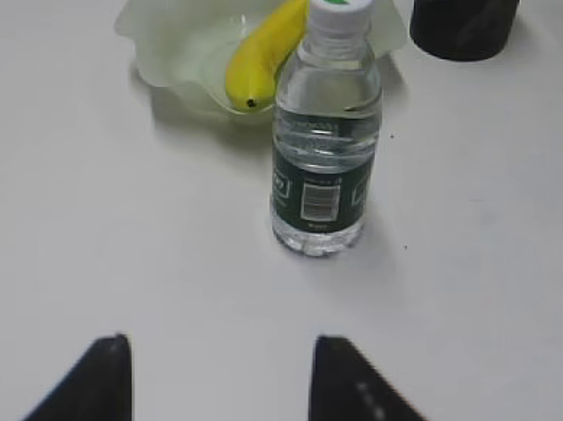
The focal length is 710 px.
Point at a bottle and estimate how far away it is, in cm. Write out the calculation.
Position in the image: (329, 91)
Edges: (276, 112), (380, 119)
Size in pixels = √((380 − 276)² + (119 − 112)²) = 104 px
Actual size ≈ 5.3 cm
Depth = focal length × actual size ÷ size in pixels = 710 × 5.3 ÷ 104 = 36.2 cm
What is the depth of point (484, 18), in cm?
54.3
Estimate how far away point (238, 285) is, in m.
0.430
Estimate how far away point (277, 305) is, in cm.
41.7
